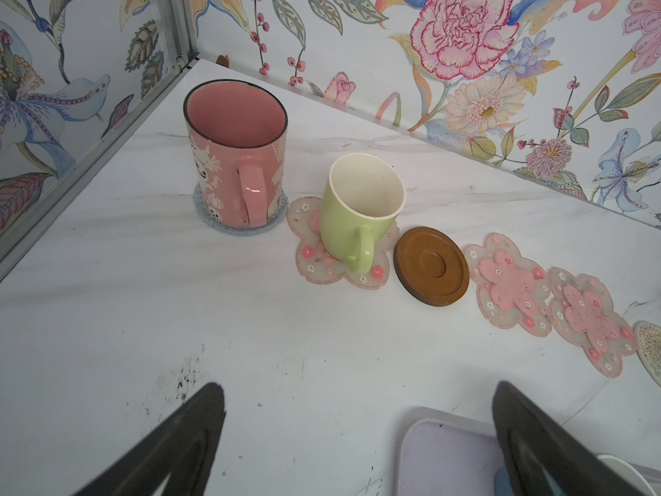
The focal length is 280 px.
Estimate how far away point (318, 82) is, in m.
0.522
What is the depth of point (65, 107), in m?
0.334
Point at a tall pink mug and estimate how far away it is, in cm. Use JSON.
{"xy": [237, 154], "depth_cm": 23.3}
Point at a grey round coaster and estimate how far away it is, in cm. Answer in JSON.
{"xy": [223, 230], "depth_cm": 32.2}
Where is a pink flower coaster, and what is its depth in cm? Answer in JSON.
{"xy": [309, 257], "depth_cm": 33.9}
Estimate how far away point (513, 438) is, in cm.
8.4
